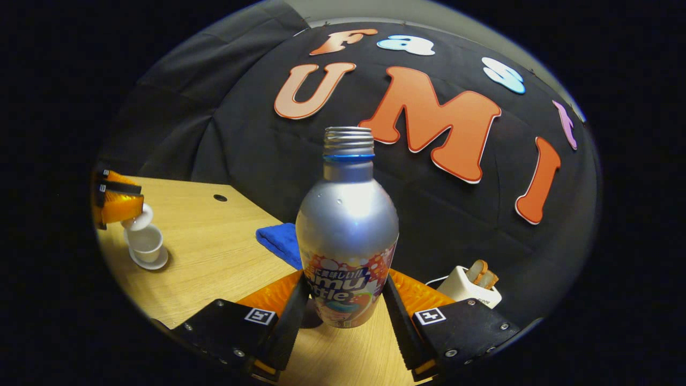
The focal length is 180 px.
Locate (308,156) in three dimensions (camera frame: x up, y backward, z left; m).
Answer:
(0.142, -0.505, 0.109)

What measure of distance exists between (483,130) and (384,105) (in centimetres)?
29.4

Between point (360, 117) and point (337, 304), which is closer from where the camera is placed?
point (337, 304)

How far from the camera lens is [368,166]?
0.09 meters

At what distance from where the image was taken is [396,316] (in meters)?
0.08

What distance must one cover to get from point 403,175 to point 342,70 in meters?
0.47

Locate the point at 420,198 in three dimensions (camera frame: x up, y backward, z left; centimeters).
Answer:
(-0.2, -41.1, -19.3)

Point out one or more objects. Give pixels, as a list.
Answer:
- open white teacup (146,242)

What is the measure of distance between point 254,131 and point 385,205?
0.68 meters

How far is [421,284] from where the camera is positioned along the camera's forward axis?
10.7cm

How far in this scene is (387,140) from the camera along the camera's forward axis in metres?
0.42

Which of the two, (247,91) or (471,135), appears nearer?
(471,135)

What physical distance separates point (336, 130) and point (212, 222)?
0.47 metres

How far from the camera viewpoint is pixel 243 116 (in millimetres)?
586

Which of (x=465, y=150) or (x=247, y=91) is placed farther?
(x=247, y=91)

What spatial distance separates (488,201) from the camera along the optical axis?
0.34 metres

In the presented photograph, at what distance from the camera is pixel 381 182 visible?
17.44 inches

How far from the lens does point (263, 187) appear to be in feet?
1.90
